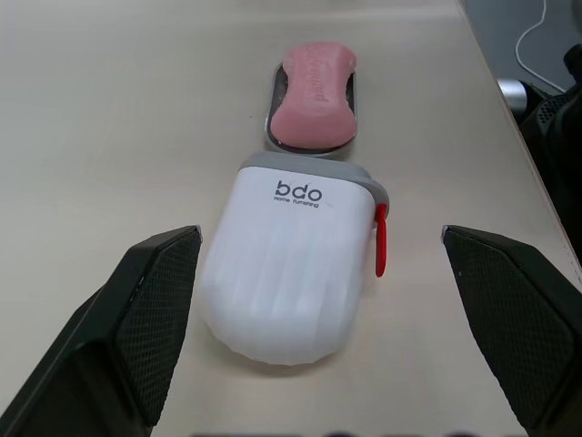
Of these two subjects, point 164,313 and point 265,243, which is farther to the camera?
point 265,243

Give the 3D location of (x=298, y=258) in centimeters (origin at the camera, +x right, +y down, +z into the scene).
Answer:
(0.3, 1.6, 14.3)

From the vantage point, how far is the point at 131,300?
0.063 meters

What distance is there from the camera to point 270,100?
0.221m

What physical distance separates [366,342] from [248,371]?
0.162 ft

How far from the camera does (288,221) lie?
0.153 meters

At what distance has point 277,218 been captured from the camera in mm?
154

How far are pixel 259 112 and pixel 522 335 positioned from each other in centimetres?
18.4

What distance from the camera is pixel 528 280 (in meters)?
0.067

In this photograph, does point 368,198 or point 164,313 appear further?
point 368,198

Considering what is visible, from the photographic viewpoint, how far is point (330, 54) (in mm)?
228

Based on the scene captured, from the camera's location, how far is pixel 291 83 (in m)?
0.213

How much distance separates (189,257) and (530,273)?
0.078 metres

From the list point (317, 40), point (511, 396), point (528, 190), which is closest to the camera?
point (511, 396)

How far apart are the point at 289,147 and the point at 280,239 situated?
7.2cm

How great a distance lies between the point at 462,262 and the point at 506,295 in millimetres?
20

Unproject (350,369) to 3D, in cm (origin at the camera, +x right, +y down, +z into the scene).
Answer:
(2.3, 5.9, 13.9)

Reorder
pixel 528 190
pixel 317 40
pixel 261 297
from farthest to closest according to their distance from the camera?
pixel 317 40 → pixel 528 190 → pixel 261 297

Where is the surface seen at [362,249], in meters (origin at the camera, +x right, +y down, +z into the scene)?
(0.028, 0.013, 0.145)

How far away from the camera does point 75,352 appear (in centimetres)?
5.4

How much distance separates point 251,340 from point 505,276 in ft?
0.288

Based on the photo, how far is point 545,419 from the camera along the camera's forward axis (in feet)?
0.207

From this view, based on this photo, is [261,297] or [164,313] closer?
[164,313]
